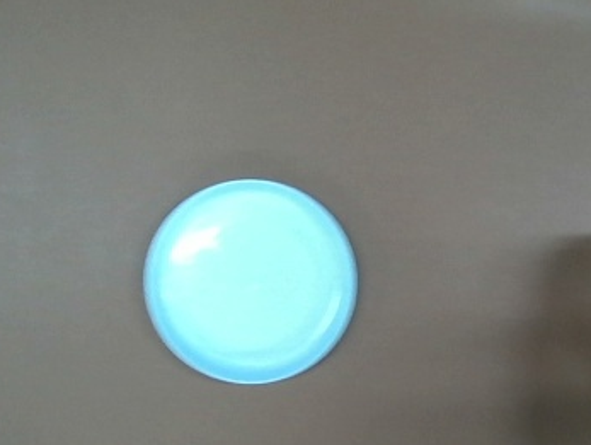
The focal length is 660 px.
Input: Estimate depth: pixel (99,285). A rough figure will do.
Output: 629 millimeters
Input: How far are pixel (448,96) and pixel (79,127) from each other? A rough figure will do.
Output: 342 millimeters
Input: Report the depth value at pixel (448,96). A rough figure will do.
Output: 646 millimeters
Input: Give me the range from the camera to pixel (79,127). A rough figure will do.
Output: 639 millimeters
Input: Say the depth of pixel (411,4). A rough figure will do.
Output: 652 millimeters
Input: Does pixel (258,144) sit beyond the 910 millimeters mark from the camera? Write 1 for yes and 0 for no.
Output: 0
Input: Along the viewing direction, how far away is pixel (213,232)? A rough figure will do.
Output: 628 millimeters
